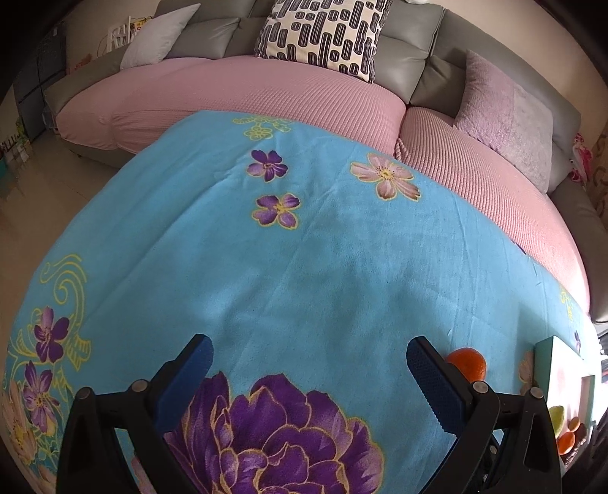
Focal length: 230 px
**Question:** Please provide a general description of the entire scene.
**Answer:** The scene shows an indoor seating area with a grey sofa that has pink seat covers and several cushions. In front of it is a surface covered by a blue cloth with a floral pattern, on which there are a round orange object and a light-coloured container holding several items. Two dark gripper fingers are visible in the foreground.

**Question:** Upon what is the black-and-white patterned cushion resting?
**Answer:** On the pink-covered sofa seat

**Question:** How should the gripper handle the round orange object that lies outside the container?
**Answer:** Grip it gently around its sides.

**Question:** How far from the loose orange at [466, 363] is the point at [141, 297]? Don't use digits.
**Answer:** Twenty-four centimetres

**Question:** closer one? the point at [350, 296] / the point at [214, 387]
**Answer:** The point at [214, 387]

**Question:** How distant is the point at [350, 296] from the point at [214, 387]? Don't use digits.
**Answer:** Eleven centimetres

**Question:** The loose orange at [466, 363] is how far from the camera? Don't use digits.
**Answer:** Thirteen centimetres

